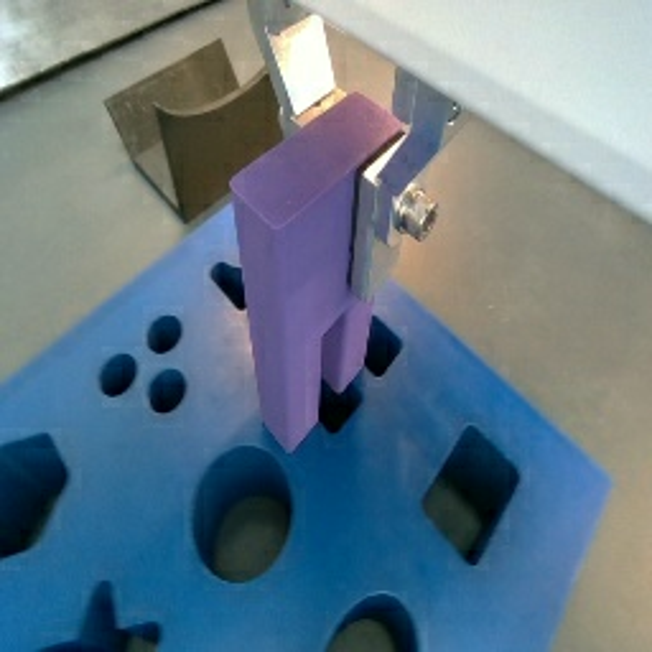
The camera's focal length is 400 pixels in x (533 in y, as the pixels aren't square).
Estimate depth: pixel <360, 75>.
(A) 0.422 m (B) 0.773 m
A

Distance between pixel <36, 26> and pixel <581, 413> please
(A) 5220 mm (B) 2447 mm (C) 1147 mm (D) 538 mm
D

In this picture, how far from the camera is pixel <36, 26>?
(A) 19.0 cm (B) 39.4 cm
B

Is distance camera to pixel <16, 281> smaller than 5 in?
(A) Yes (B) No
B

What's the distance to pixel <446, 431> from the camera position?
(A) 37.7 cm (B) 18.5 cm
B

